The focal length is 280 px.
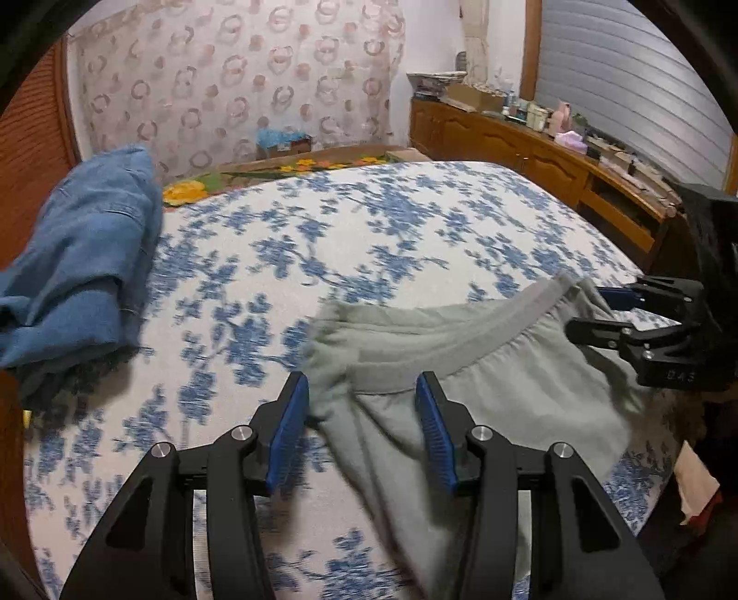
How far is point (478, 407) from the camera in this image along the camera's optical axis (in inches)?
5.01

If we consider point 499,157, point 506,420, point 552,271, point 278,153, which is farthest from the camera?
point 278,153

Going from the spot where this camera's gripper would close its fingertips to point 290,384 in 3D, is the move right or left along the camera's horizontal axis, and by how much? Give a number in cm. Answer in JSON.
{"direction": "left", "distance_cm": 2.7}

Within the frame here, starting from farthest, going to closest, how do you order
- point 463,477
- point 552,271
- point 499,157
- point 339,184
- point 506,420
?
point 499,157 → point 339,184 → point 552,271 → point 506,420 → point 463,477

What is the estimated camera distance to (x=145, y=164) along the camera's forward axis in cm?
19.6

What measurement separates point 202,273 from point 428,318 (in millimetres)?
175

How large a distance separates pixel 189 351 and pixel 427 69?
7.787 ft

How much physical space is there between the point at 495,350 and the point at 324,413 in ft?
0.324

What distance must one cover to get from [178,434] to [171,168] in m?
2.014

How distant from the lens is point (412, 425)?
0.118 meters

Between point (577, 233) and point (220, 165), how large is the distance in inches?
77.25

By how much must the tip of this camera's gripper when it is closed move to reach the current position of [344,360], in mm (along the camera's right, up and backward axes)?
(-9, 11, -8)

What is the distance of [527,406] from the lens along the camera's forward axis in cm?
12.4

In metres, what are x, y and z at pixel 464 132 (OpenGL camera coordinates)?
(0.634, 1.110, -1.431)

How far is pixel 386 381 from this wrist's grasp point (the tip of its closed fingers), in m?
0.012

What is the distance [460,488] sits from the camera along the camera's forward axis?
0.199 ft

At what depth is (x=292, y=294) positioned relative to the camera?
188 millimetres

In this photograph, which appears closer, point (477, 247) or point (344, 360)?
point (344, 360)

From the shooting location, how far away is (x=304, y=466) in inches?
4.48

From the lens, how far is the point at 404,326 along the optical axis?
161 mm

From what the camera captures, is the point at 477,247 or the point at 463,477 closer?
the point at 463,477

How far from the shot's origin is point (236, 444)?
68 mm

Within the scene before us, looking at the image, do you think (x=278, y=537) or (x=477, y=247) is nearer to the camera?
(x=278, y=537)

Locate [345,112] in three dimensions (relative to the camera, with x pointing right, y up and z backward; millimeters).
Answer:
(-115, 1366, -1615)

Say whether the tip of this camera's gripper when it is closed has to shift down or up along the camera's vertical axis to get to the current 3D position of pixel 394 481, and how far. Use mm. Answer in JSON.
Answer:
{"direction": "down", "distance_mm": 35}

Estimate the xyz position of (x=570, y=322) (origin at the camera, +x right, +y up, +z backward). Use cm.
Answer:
(13.8, -0.7, -15.2)

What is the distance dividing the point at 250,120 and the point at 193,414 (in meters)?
1.929
